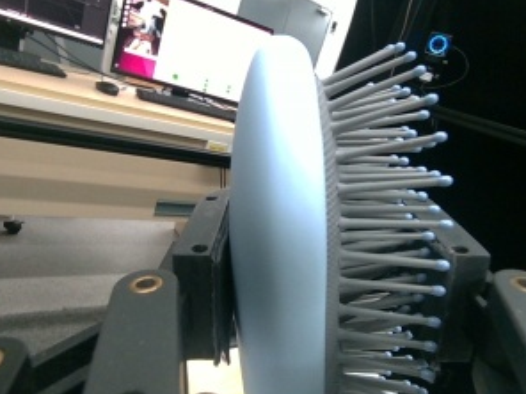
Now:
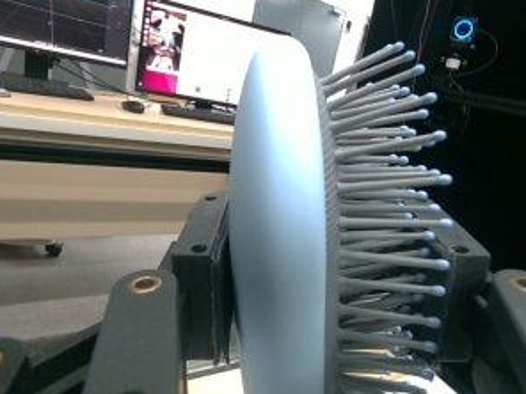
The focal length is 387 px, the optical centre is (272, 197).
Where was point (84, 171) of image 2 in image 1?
[50, 149]
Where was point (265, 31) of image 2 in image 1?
[250, 25]
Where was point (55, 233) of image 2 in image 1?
[16, 210]
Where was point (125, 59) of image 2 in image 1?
[102, 38]
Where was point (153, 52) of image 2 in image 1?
[132, 34]
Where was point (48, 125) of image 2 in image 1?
[16, 99]
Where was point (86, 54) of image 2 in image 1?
[61, 29]
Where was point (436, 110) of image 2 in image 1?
hidden
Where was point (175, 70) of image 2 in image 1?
[153, 54]
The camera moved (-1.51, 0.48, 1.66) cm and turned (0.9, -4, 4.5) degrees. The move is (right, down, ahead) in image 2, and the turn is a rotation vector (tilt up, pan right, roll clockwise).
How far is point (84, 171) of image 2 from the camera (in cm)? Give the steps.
Same point in image 1: (50, 149)
Lens distortion: small
Without the rotation = (50, 149) rotated by (-0.9, 4, -4.5) degrees = (82, 173)
Parallax in x = 82 - 84 = -2 px, too small to triangulate
Depth ≈ 120.6 cm
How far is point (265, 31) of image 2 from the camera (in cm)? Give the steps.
Same point in image 1: (250, 25)
Lens distortion: small
Without the rotation = (250, 25) rotated by (-0.9, 4, -4.5) degrees = (264, 34)
Parallax in y = 34 - 31 = 3 px, too small to triangulate
Depth ≈ 163.5 cm
